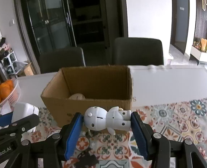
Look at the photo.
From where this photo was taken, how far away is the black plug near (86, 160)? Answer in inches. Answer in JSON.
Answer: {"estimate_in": 9.2}
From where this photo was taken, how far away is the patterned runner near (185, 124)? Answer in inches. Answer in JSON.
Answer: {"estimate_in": 11.4}
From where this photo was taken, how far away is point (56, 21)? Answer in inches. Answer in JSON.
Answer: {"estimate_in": 50.5}
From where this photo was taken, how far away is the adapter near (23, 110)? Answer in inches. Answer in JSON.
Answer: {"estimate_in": 5.1}
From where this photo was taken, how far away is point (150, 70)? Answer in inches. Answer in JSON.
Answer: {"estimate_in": 22.6}
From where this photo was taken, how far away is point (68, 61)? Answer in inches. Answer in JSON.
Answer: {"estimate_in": 27.2}
